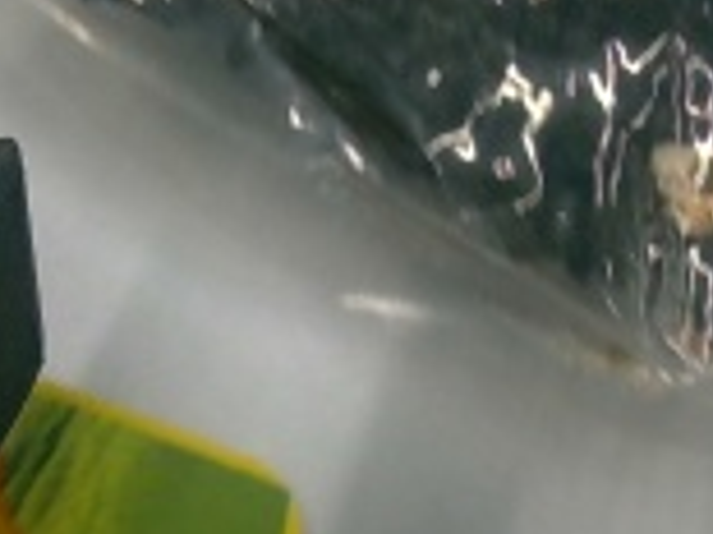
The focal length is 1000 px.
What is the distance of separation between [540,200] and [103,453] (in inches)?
2.44

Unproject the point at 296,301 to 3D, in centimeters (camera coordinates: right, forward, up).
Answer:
(-0.8, 13.3, -0.5)

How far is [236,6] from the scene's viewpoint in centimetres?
13.3

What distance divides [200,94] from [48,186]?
0.086 ft

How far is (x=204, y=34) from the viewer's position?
5.40 inches

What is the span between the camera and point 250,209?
13.7 cm

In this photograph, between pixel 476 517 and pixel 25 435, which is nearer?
pixel 25 435

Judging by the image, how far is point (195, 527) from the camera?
0.107 metres

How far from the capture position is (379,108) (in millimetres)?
130

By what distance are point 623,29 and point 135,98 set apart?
68 mm

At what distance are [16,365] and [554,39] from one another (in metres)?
0.081

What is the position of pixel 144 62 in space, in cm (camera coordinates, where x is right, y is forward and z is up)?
(-3.0, 14.3, 3.0)

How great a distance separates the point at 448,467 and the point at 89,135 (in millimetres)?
65

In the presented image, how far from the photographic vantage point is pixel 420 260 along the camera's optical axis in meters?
0.142

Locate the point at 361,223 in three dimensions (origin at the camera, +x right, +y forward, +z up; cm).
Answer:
(0.1, 14.2, 0.6)

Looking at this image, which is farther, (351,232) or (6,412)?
(351,232)

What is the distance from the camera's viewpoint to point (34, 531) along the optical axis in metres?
0.097

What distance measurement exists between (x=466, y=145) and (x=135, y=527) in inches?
2.43

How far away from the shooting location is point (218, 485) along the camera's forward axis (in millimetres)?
112

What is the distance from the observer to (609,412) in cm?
14.1
